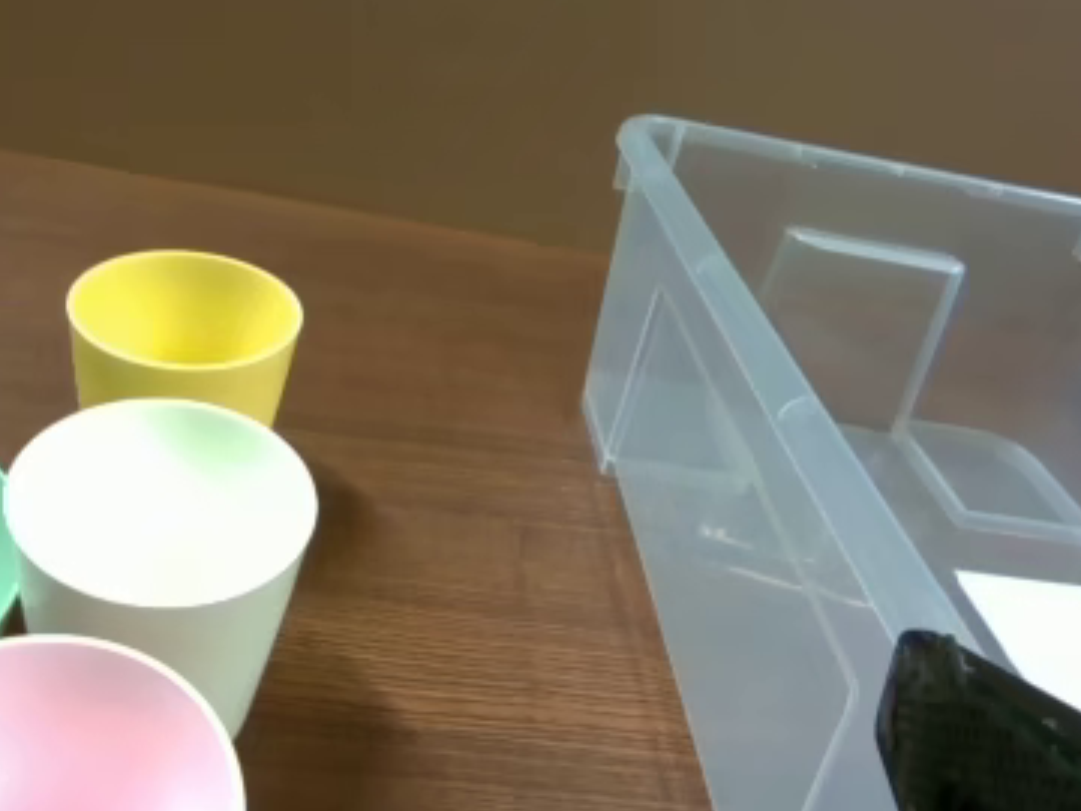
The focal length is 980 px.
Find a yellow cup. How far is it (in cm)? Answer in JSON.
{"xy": [187, 319], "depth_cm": 35.9}
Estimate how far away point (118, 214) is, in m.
0.556
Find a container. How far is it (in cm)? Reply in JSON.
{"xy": [980, 422], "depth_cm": 50.5}
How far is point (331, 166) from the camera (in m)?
0.612
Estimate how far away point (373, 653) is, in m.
0.319
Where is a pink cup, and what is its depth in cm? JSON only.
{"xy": [94, 779], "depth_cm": 21.0}
